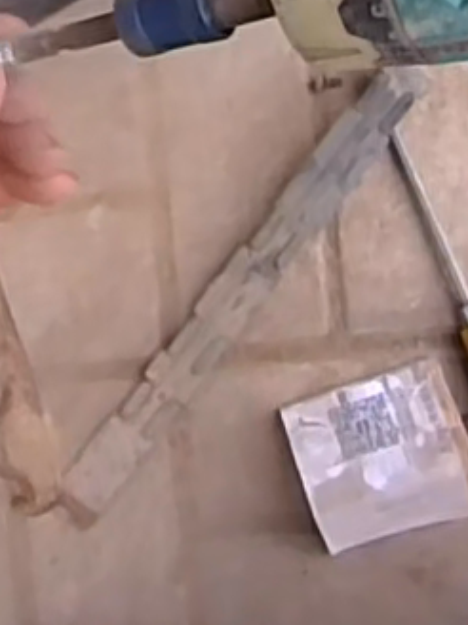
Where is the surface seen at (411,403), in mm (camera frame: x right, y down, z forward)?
(101, 51, 654)

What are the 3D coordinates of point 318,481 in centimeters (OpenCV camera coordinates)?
(4.8, 9.5, 65.0)

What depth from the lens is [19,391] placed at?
581 millimetres

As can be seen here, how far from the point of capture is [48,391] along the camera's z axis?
671 millimetres

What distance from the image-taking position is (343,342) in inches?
26.49

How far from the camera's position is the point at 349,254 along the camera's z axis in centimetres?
66.8

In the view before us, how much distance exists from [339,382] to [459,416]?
0.072 meters

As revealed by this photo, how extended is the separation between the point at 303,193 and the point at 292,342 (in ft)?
0.295

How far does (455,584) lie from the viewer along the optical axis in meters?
0.675

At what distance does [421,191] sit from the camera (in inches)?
26.02

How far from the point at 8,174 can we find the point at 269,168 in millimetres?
358

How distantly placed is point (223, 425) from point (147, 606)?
4.50 inches

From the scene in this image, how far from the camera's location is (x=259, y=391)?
67.7cm

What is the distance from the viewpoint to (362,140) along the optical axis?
63.9 cm

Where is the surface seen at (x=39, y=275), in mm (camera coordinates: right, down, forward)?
(-113, -22, 668)

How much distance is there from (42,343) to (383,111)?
236 mm

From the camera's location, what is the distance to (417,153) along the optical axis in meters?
0.661

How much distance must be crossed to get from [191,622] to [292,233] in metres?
0.235
